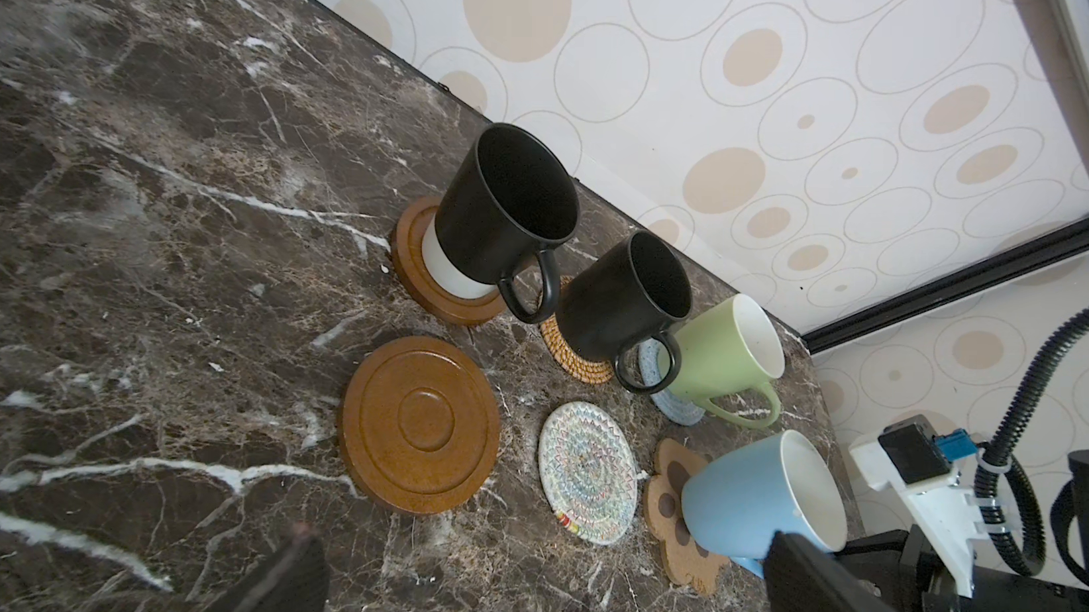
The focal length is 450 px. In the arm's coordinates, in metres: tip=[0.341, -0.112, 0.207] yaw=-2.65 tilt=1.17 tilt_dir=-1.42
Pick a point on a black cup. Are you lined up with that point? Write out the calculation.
Black cup: pixel (621, 305)
Spot straight below the gripper: (299, 605)
Gap right in the image ≈ 0.170 m
Gap up in the image ≈ 0.193 m
Image right, in the arm's axes = (cos(yaw), sin(yaw)) = (cos(-2.65), sin(-2.65)) = (-0.882, -0.472)
Image up, in the arm's axes = (-sin(yaw), cos(yaw)) = (0.472, -0.882)
Move = gap right × image right + gap up × image up = 0.170 × (-0.882, -0.472) + 0.193 × (0.472, -0.882) = (-0.059, -0.250) m
Goal = tip + move = (0.341, -0.112) + (-0.059, -0.250) = (0.282, -0.362) m
Length of the move = √((-0.059)² + (-0.250)²) = 0.257 m
Lined up (within 0.02 m)? 0.257 ≥ 0.02, so no
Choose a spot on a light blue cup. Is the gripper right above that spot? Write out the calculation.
Light blue cup: pixel (767, 491)
Spot straight below the gripper: (299, 605)
Gap right in the image ≈ 0.274 m
Gap up in the image ≈ 0.065 m
Image right, in the arm's axes = (cos(yaw), sin(yaw)) = (cos(-2.65), sin(-2.65)) = (-0.882, -0.472)
Image up, in the arm's axes = (-sin(yaw), cos(yaw)) = (0.472, -0.882)
Move = gap right × image right + gap up × image up = 0.274 × (-0.882, -0.472) + 0.065 × (0.472, -0.882) = (-0.211, -0.187) m
Goal = tip + move = (0.341, -0.112) + (-0.211, -0.187) = (0.130, -0.299) m
Length of the move = √((-0.211)² + (-0.187)²) = 0.282 m
Lined up (within 0.02 m)? 0.282 ≥ 0.02, so no
